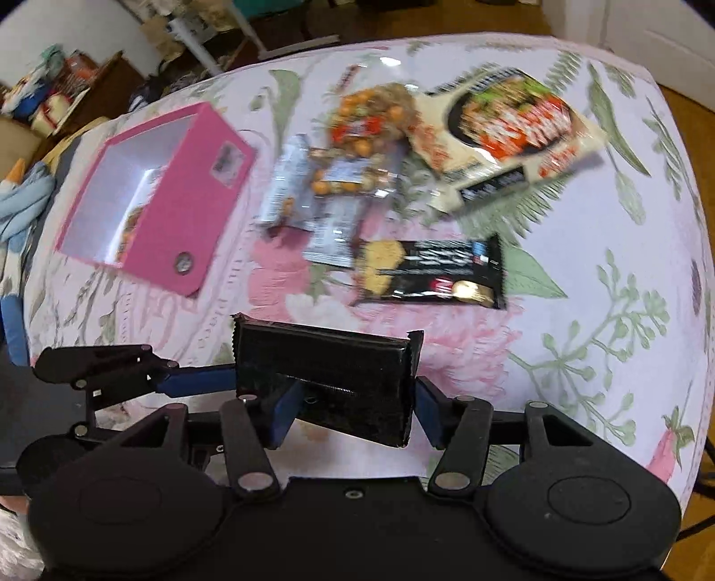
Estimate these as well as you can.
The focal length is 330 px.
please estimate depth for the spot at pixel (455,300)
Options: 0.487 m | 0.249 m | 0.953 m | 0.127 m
0.249 m
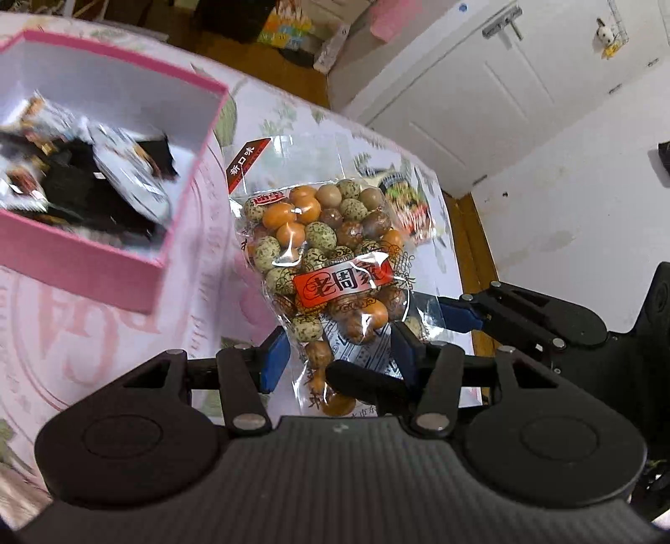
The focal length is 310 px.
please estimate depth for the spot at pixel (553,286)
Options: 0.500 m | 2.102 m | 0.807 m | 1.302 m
1.302 m
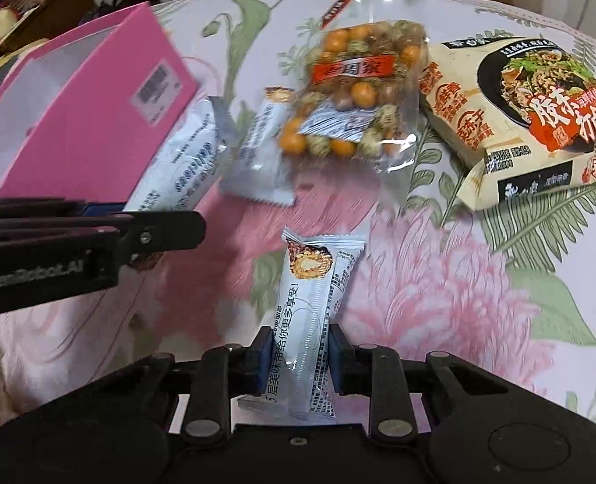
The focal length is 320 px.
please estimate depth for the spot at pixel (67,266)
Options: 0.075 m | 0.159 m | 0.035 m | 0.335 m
0.075 m
